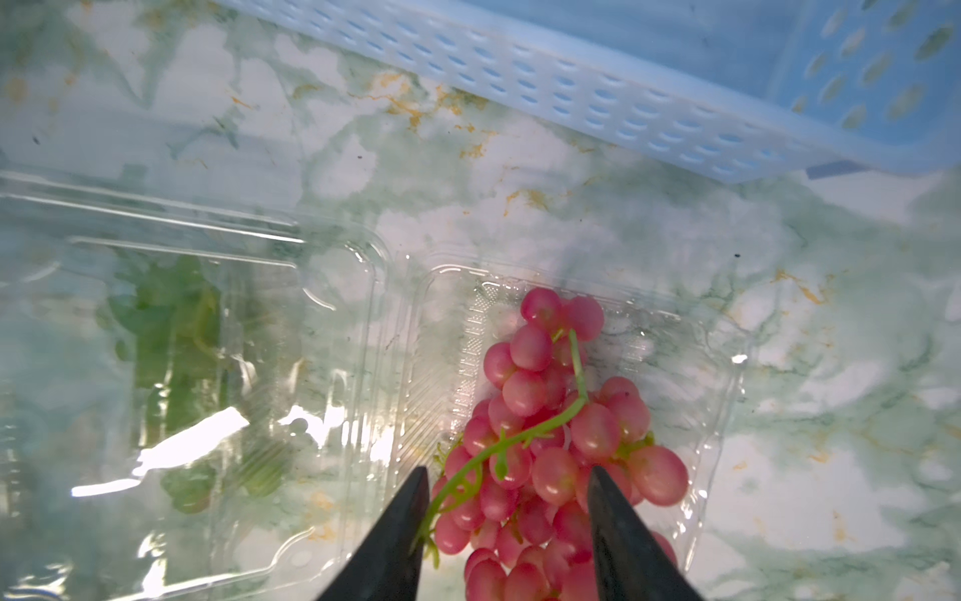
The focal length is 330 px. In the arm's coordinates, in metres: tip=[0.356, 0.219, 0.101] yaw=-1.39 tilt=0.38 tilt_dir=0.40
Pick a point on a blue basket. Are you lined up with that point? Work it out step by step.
Blue basket: at (602, 63)
Where the gripper would land: (510, 412)
Offset right in the image ≈ 0.026 m
Offset up in the image ≈ 0.111 m
Image right, in the arm's axes = (cos(yaw), sin(yaw)) = (cos(-1.39), sin(-1.39)) = (0.180, -0.984)
Image up, in the arm's axes = (-sin(yaw), cos(yaw)) = (0.984, 0.180)
Move = offset right × image right + offset up × image up = 0.026 × (0.180, -0.984) + 0.111 × (0.984, 0.180) = (0.114, -0.006) m
New position = tip + move = (0.356, 0.219) + (0.114, -0.006) = (0.470, 0.213) m
Distance to move = √(0.114² + (-0.006)²) = 0.114 m
Lined up (within 0.02 m)? 0.114 ≥ 0.02, so no
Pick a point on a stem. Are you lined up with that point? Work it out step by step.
Stem: at (558, 420)
Where the gripper would land: (510, 412)
Offset right in the image ≈ 0.020 m
Offset up in the image ≈ 0.002 m
Image right, in the arm's axes = (cos(yaw), sin(yaw)) = (cos(-1.39), sin(-1.39)) = (0.180, -0.984)
Image up, in the arm's axes = (-sin(yaw), cos(yaw)) = (0.984, 0.180)
Move = offset right × image right + offset up × image up = 0.020 × (0.180, -0.984) + 0.002 × (0.984, 0.180) = (0.006, -0.019) m
New position = tip + move = (0.356, 0.219) + (0.006, -0.019) = (0.362, 0.200) m
Distance to move = √(0.006² + (-0.019)²) = 0.01992 m
Lined up (within 0.02 m)? 0.01992 < 0.02, so yes
